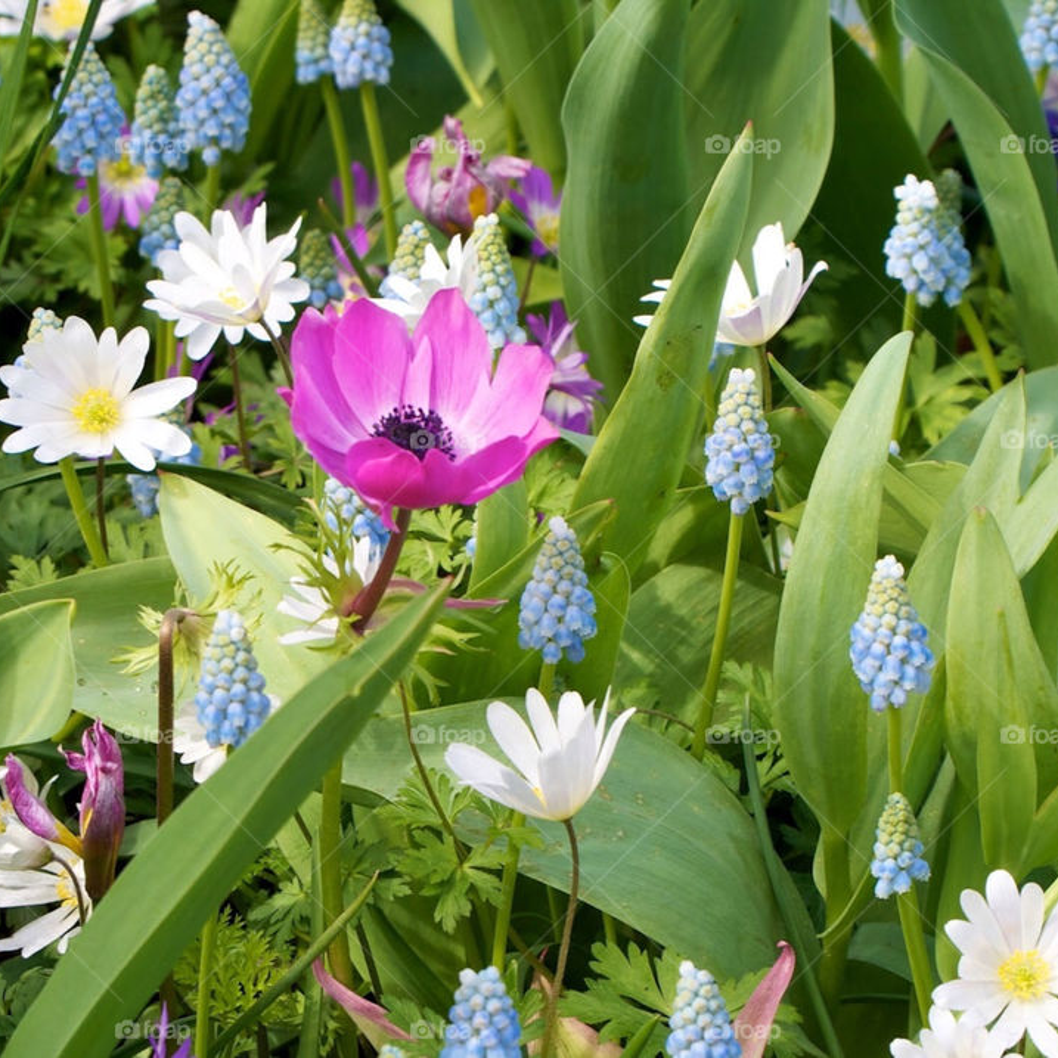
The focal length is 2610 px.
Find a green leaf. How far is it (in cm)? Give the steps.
Location: (835, 598)
Edge pixels: (818, 815), (889, 341)
Span in the image = sqrt((889 - 818)^2 + (815 - 341)^2) = 479 px
Actual span: about 11.0 cm
Depth = focal length * actual span / span in the image = 2610 * 11.0 / 479 = 59.9 cm
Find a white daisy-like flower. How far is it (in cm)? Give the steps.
Location: (90, 399)
Edge pixels: (2, 381), (186, 434)
Span in the image = sqrt((186 - 2)^2 + (434 - 381)^2) = 191 px
Actual span: about 4.8 cm
Depth = focal length * actual span / span in the image = 2610 * 4.8 / 191 = 65.6 cm
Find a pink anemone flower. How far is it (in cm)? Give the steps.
Location: (415, 405)
Edge pixels: (297, 378), (557, 434)
Span in the image = sqrt((557 - 297)^2 + (434 - 378)^2) = 266 px
Actual span: about 5.5 cm
Depth = focal length * actual span / span in the image = 2610 * 5.5 / 266 = 54.0 cm
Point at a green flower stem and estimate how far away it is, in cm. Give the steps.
Location: (719, 638)
Edge pixels: (695, 759), (740, 517)
Span in the image = sqrt((740 - 695)^2 + (759 - 517)^2) = 246 px
Actual span: about 6.0 cm
Depth = focal length * actual span / span in the image = 2610 * 6.0 / 246 = 63.7 cm
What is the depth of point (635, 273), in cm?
78.7
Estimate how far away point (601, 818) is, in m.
0.598
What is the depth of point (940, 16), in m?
0.813
